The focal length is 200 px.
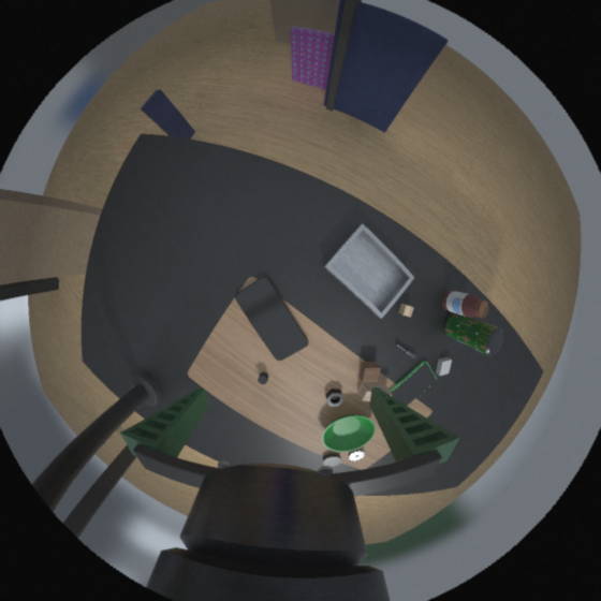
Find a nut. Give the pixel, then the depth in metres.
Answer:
(334, 400), 0.372 metres

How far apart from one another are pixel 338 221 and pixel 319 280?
0.109 metres

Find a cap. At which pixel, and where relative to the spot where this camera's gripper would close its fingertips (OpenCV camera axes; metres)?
[263,378], offset (-0.060, 0.080, 0.236)

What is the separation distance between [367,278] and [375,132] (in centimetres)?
129.1

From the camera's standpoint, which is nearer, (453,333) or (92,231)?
(453,333)

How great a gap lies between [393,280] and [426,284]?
7.9 cm

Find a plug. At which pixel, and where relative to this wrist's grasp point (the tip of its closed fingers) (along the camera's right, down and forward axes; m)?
[407, 351], offset (0.220, 0.037, 0.238)

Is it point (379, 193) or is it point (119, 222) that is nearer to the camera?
point (119, 222)

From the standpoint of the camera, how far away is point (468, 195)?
100.2 cm

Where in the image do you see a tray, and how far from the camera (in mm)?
(369, 270), 338 mm

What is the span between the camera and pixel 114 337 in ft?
1.191

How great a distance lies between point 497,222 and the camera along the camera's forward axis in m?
1.023

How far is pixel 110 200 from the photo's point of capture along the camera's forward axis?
0.309 m

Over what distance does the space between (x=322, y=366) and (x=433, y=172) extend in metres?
1.468

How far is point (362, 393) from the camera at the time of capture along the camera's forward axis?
352 millimetres

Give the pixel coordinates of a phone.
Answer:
(272,319)

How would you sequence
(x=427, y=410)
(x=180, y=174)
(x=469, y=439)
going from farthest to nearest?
(x=469, y=439), (x=427, y=410), (x=180, y=174)

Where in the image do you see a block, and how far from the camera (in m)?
(369, 371), 0.340 m

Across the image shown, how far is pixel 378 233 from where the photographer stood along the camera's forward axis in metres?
0.331

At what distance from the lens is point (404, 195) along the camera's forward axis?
3.355 feet

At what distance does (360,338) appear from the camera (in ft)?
1.180

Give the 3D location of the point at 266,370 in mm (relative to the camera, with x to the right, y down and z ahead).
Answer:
(-65, 134, 368)

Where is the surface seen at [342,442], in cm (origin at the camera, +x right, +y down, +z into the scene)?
(9.8, 33.0, 38.4)
